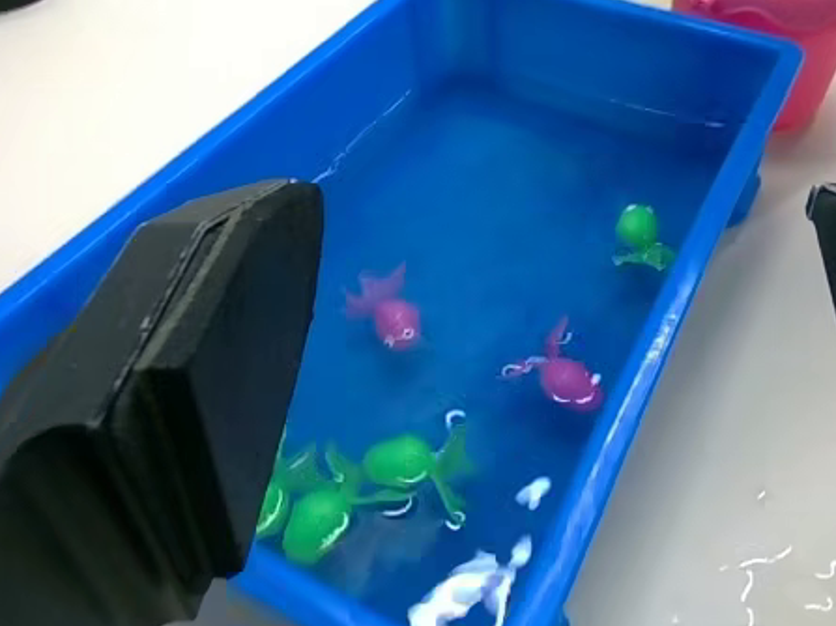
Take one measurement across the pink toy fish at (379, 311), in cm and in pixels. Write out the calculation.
True size ≈ 2.6 cm
Opposite edges: (351, 318), (413, 304)
Size in the image = √((413 − 351)² + (318 − 304)²) = 64 px
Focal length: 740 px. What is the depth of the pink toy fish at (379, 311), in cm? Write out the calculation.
Depth = focal length × true size ÷ size in the image = 740 × 2.6 ÷ 64 = 30.1 cm
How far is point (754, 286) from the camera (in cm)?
31.3
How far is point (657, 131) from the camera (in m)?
0.36
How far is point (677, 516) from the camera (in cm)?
24.6
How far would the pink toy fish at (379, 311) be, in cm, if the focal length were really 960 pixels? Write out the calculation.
Depth = focal length × true size ÷ size in the image = 960 × 2.6 ÷ 64 = 39.0 cm
